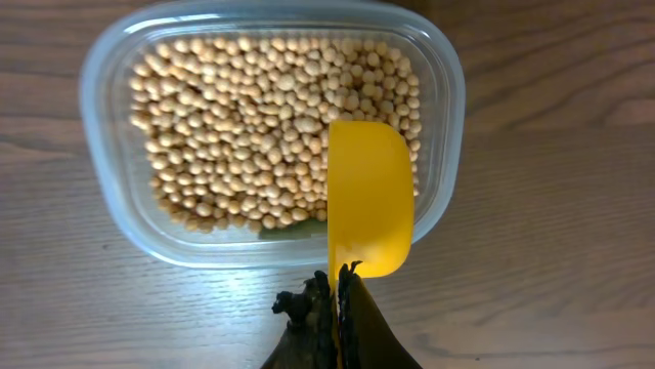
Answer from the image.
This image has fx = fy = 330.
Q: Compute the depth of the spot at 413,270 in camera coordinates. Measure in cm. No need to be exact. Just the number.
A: 27
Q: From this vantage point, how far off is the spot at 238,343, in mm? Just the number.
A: 275
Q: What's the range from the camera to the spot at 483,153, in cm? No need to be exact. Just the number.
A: 24
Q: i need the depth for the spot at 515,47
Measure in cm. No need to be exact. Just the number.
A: 21
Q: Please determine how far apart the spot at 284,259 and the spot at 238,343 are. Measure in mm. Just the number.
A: 154
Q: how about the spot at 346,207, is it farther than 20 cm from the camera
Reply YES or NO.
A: NO
